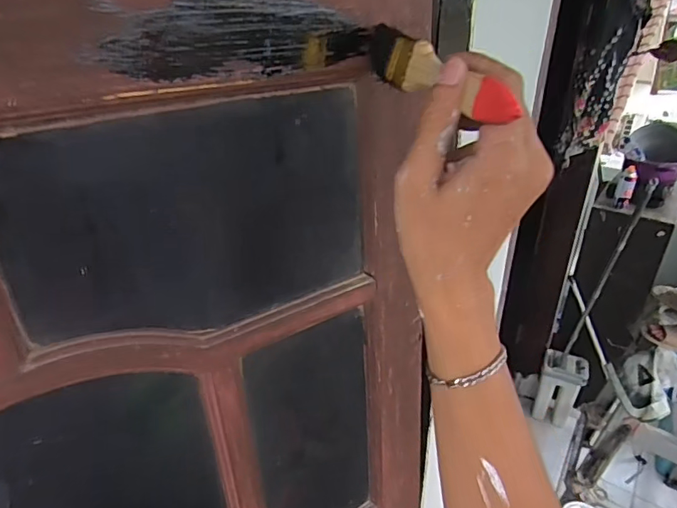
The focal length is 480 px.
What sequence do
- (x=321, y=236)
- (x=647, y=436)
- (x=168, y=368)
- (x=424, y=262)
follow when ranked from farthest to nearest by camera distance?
(x=647, y=436), (x=321, y=236), (x=168, y=368), (x=424, y=262)

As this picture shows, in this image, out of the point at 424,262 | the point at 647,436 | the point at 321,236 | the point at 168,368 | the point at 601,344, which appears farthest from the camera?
the point at 601,344

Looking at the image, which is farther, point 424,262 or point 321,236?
point 321,236

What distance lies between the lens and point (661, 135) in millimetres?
2100

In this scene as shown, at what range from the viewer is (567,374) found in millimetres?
2389

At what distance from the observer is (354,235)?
422 millimetres

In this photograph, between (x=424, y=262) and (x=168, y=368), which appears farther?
(x=168, y=368)

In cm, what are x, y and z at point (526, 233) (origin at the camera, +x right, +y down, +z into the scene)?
(99.0, -10.7, 252.2)

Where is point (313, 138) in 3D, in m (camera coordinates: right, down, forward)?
(-0.019, -0.089, 0.368)

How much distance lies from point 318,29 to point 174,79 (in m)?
0.107

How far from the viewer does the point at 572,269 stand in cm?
234.0

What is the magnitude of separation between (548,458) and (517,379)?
421 millimetres

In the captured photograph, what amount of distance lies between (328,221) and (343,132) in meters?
0.074

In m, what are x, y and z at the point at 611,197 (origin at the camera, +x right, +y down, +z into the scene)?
(1.251, -0.260, 2.192)

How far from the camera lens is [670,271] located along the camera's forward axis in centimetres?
220.7

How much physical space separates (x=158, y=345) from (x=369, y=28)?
0.273 m

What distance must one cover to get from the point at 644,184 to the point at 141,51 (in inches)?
87.17

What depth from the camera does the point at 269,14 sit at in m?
0.304

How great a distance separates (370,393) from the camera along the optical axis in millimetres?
502

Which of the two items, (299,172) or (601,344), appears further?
(601,344)

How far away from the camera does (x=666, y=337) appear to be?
1.565 meters

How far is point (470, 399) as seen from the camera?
28.8 cm

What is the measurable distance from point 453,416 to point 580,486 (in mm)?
2000
